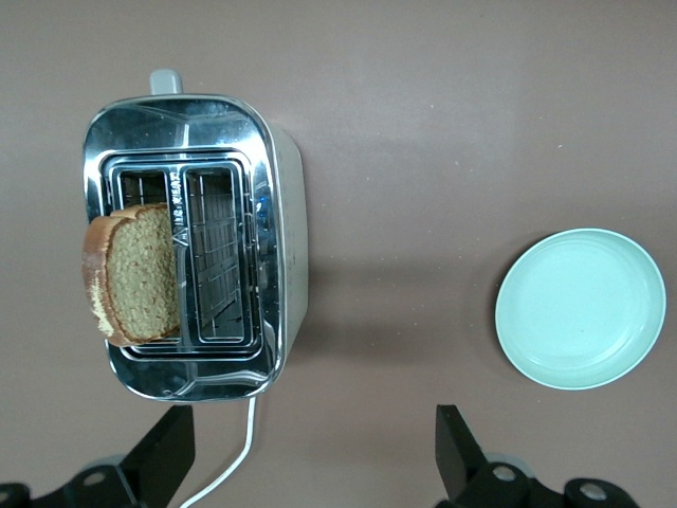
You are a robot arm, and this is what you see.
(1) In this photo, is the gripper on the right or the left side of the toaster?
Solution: right
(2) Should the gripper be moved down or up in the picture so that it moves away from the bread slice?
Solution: down
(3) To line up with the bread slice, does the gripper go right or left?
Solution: left
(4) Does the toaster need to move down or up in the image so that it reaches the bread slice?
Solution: down
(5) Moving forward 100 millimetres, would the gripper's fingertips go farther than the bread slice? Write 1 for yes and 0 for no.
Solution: 0
